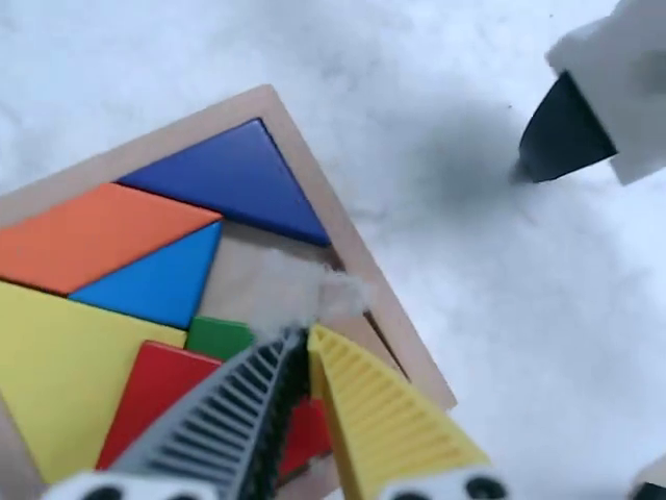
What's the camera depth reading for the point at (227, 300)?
roughly 14.7 cm

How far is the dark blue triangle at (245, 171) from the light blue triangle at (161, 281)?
roughly 4.3 cm

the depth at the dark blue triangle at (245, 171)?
roughly 15.0 cm

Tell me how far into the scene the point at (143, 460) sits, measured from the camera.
roughly 7.9 cm

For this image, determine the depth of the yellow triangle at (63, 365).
roughly 12.9 cm

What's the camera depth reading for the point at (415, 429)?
roughly 9.0 cm

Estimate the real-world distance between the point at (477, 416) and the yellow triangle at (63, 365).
roughly 12.5 cm

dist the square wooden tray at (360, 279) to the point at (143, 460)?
roughly 8.6 cm

